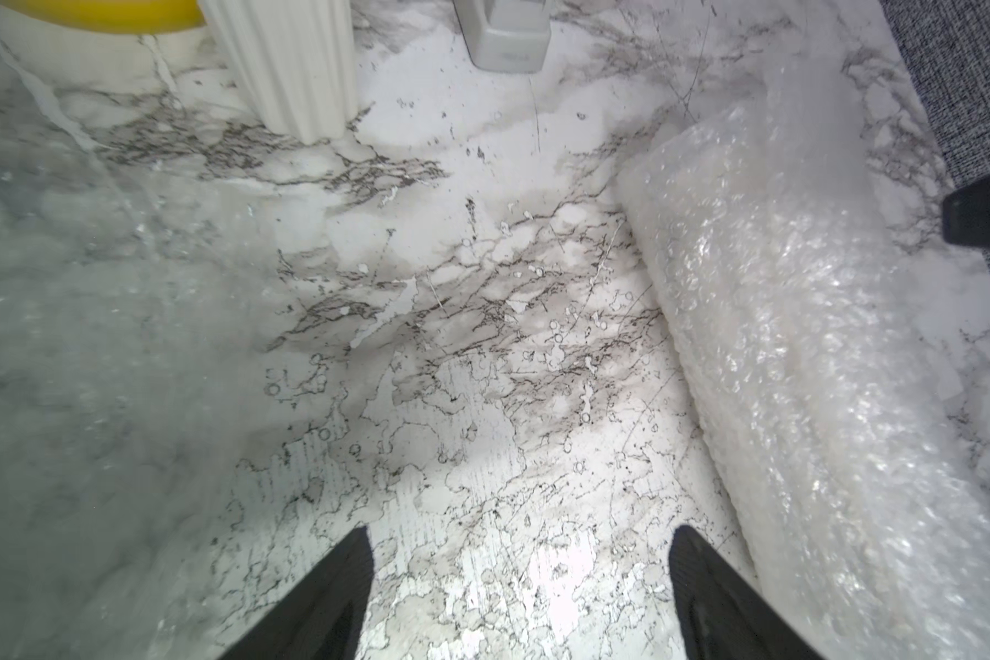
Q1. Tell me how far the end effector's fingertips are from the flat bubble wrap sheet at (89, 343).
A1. 18.9 cm.

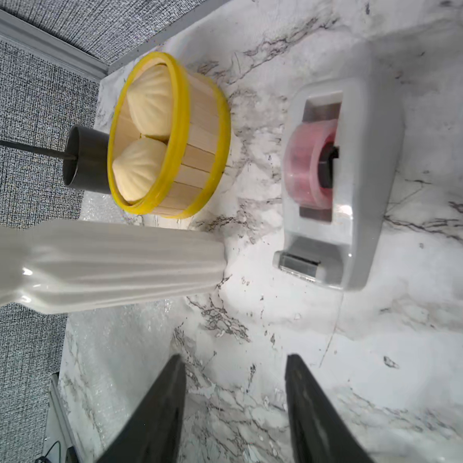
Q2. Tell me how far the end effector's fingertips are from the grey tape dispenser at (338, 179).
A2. 10.5 cm.

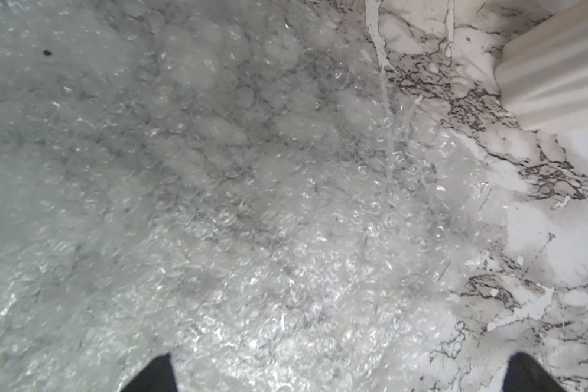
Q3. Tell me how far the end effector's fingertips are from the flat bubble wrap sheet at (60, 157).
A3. 14.2 cm.

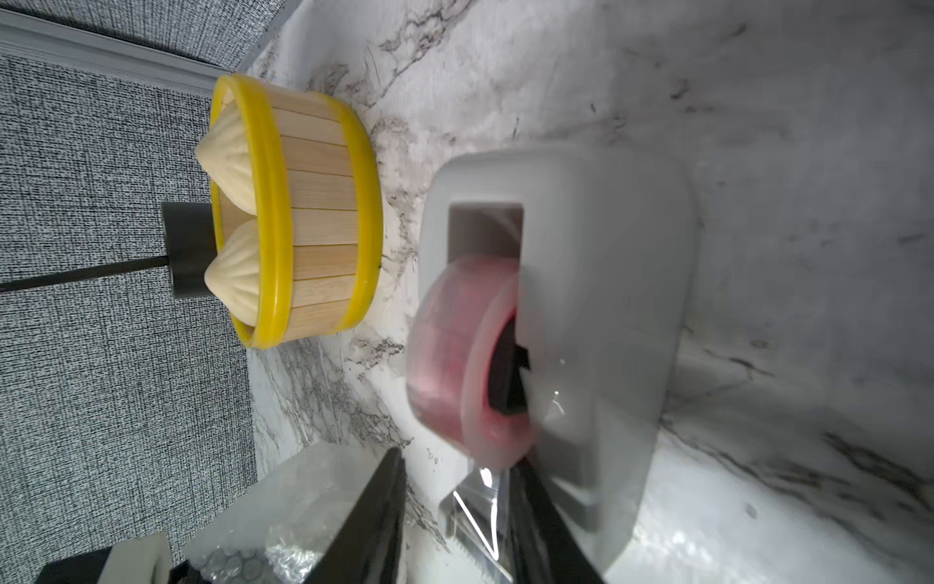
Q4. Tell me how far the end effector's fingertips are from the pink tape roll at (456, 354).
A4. 4.9 cm.

